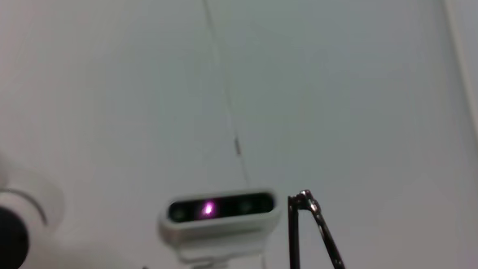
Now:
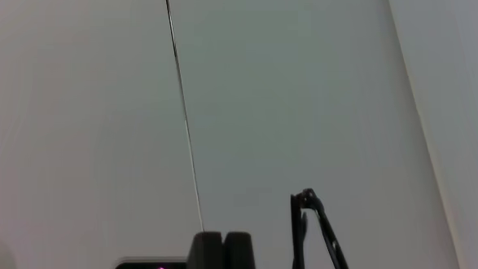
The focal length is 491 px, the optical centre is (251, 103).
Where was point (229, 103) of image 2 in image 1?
[253, 18]
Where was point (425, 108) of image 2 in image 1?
[451, 8]
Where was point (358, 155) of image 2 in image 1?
[383, 61]
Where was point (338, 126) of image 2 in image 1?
[362, 34]
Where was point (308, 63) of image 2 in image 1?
out of view
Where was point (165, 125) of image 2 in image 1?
[193, 43]
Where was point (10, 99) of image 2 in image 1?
[43, 27]
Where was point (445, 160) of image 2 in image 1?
[469, 61]
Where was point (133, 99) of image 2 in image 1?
[160, 20]
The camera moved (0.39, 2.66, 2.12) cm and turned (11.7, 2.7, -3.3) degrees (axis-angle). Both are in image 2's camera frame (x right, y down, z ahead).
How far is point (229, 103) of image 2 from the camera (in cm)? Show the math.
In image 1: (253, 18)
Lens distortion: small
Corrected for the turn = (253, 18) rotated by (-11.7, -2.7, 3.3) degrees = (232, 119)
Parallax in y = 119 - 103 = 16 px
Pixels from centre = 119 - 103 = 16 px
Depth = (focal length * move down - pixels from centre * move ahead) / parallax = (491 * 2.66 - 16 * 2.12) / 16 = (1306.06 - 33.92) / 16 = 1272.14 / 16 = 79.5 cm
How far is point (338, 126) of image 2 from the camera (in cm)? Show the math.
In image 1: (362, 34)
Lens distortion: small
Corrected for the turn = (362, 34) rotated by (-11.7, -2.7, 3.3) degrees = (338, 141)
Parallax in y = 141 - 126 = 15 px
Pixels from centre = 141 - 103 = 38 px
Depth = (focal length * move down - pixels from centre * move ahead) / parallax = (491 * 2.66 - 38 * 2.12) / 15 = (1306.06 - 80.56) / 15 = 1225.5 / 15 = 81.7 cm
